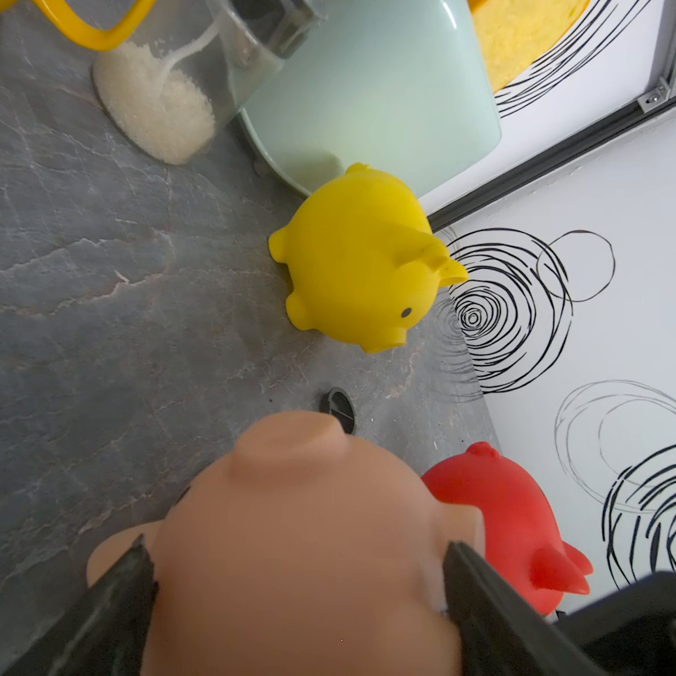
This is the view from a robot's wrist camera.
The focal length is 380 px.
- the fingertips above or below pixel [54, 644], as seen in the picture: above
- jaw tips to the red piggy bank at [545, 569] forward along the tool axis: 9.4 centimetres
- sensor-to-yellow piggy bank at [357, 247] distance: 23.4 centimetres
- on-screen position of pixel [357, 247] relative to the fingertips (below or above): above
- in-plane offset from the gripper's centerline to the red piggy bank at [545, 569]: 16.2 centimetres right and 14.6 centimetres down
